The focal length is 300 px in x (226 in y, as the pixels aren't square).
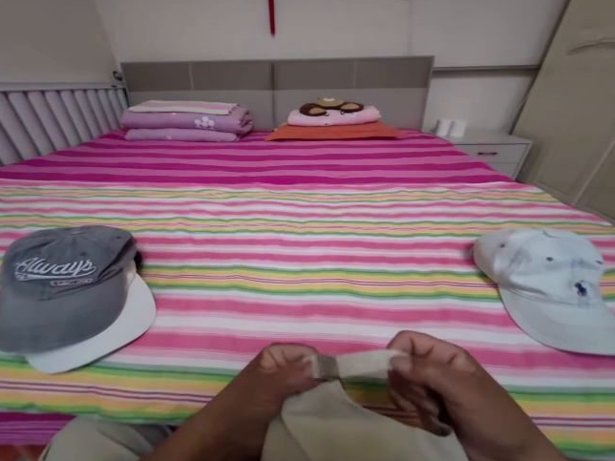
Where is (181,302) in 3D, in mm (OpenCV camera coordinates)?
(-209, 154, 501)

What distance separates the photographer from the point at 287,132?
1.62 metres

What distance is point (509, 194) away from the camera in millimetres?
936

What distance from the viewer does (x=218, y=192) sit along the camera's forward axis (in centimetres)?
89.7

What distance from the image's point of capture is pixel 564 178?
186.0cm

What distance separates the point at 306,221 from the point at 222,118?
47.70 inches

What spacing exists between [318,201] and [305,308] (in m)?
0.46

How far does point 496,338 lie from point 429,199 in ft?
1.67

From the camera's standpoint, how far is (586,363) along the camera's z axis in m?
0.44

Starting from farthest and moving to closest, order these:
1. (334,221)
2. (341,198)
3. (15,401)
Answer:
(341,198) > (334,221) > (15,401)

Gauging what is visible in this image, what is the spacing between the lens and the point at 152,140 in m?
1.67

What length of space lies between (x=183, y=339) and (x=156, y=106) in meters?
1.66

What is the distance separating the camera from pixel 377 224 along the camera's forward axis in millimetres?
735

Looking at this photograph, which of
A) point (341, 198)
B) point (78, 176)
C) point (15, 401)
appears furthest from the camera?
point (78, 176)

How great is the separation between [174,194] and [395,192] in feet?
2.21

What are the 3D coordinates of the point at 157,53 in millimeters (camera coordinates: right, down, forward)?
(-977, -1529, 1735)

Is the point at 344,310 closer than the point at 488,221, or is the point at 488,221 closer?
the point at 344,310

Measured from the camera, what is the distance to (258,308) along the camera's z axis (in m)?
0.49

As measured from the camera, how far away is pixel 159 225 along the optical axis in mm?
718

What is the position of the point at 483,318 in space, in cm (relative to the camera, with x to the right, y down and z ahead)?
(26.9, 17.6, 50.4)

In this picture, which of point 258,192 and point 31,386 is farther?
point 258,192

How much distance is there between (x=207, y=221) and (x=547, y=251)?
0.67m

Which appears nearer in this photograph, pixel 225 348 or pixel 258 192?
pixel 225 348
